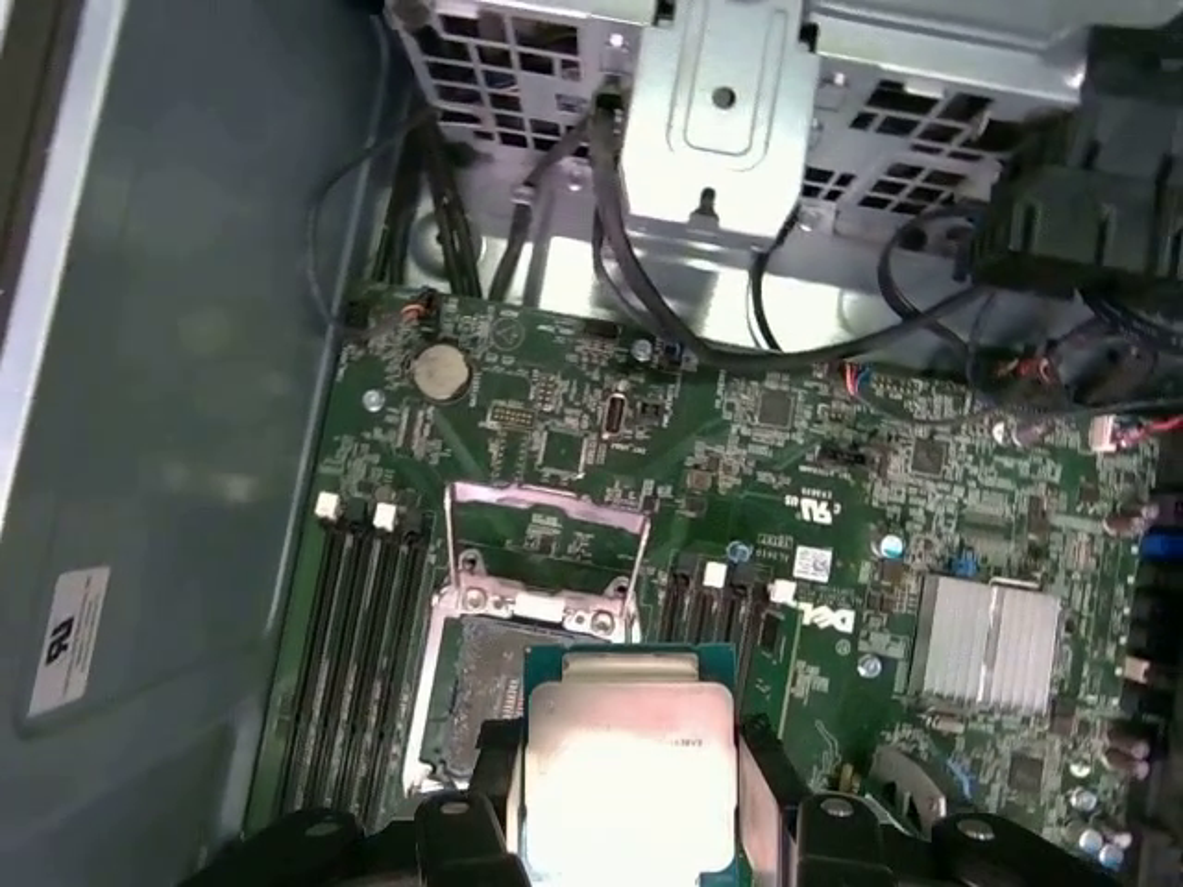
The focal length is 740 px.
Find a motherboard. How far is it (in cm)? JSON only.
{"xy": [917, 583], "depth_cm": 26.5}
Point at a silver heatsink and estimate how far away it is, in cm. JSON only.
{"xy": [987, 638], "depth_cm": 25.3}
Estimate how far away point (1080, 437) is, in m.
0.268
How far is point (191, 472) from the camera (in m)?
0.193
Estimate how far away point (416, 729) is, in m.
0.261
